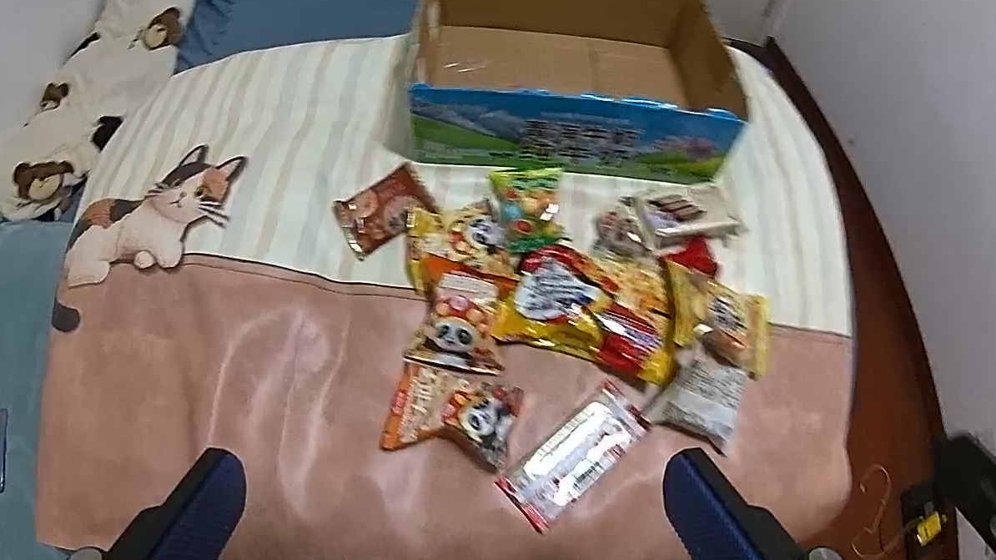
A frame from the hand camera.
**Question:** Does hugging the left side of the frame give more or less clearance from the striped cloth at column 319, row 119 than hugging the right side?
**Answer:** less

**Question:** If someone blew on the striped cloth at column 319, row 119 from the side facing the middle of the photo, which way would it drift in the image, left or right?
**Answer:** left

